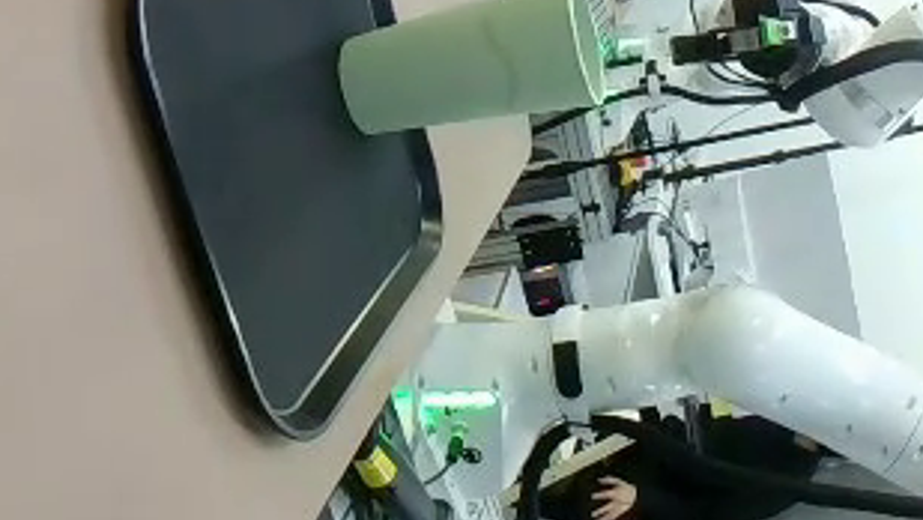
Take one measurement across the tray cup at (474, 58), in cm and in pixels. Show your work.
Actual span ≈ 7.2 cm
Edge pixels: (463, 4), (488, 118)
Span in the image = √((488 - 463)² + (118 - 4)²) = 117 px
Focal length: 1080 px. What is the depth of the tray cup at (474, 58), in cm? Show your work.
Depth = focal length · actual span / span in the image = 1080 · 7.2 / 117 = 66.5 cm
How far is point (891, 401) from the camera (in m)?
0.99
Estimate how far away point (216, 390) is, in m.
0.48
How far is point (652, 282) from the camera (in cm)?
278.8
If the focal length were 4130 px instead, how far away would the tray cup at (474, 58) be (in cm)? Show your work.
Depth = focal length · actual span / span in the image = 4130 · 7.2 / 117 = 254.2 cm
